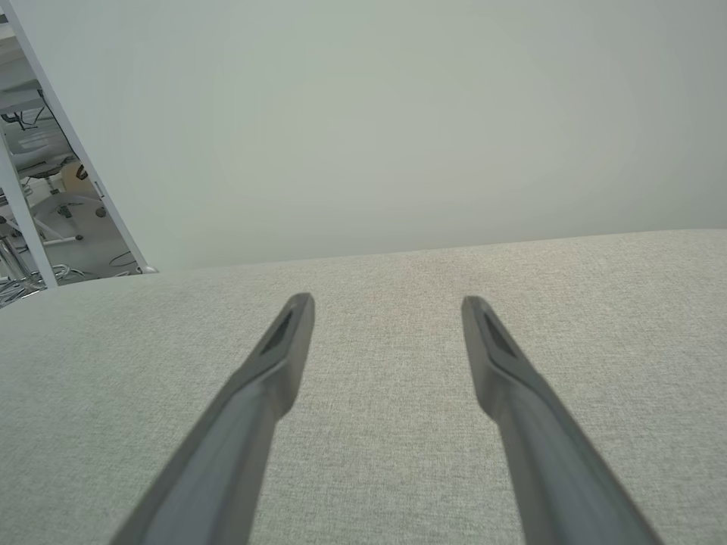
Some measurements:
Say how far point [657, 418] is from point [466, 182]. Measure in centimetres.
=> 46.4 cm
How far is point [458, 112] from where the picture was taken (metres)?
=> 0.555 m
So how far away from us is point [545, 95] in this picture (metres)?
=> 0.513 m
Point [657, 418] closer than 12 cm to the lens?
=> no
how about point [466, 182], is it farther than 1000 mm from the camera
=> no
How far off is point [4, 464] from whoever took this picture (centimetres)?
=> 27.5 cm
